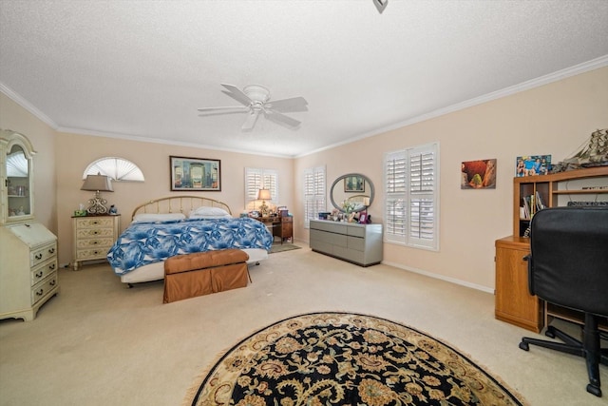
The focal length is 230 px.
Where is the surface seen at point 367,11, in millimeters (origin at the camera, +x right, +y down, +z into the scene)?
(472, -1425, 1712)

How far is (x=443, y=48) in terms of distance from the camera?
6.96ft

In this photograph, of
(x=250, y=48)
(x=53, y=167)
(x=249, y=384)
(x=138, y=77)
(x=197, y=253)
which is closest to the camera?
(x=249, y=384)

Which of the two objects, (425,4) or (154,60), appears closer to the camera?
(425,4)

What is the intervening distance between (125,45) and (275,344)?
304 centimetres

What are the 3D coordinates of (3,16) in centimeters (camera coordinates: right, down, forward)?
(-230, -142, 175)

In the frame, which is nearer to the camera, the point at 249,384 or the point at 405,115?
the point at 249,384

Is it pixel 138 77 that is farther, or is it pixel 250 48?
pixel 138 77

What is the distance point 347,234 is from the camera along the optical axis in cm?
465

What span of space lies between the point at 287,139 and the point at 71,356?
4.65 metres

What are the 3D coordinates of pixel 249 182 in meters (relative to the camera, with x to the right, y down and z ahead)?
(-1.56, -0.60, 6.57)

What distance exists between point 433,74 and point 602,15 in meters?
1.17

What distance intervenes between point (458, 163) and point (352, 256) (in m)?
2.39

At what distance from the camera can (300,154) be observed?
276 inches

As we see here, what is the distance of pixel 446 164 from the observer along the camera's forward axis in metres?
3.59

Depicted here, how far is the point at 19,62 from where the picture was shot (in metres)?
2.36

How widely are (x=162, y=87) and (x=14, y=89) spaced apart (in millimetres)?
1958

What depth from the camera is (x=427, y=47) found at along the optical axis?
6.91ft

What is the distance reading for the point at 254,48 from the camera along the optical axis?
2121 mm

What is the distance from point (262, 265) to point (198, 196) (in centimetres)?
270

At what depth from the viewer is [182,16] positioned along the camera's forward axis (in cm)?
176

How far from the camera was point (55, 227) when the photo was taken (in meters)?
4.35

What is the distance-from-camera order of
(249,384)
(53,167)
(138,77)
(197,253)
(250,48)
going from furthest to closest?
(53,167), (197,253), (138,77), (250,48), (249,384)
